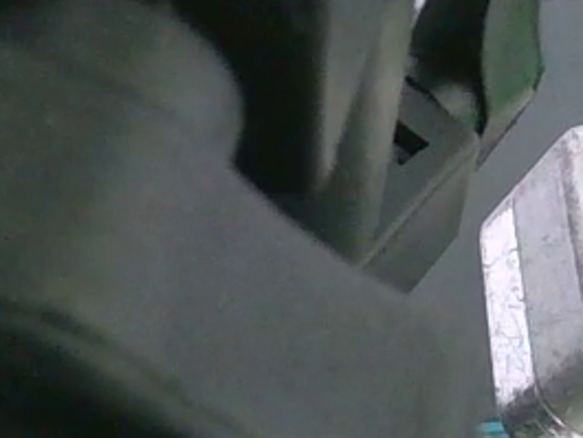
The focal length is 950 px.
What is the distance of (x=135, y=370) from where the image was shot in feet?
0.146

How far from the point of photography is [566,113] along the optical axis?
581mm

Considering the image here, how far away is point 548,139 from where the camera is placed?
0.569 m

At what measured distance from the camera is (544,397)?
117 mm
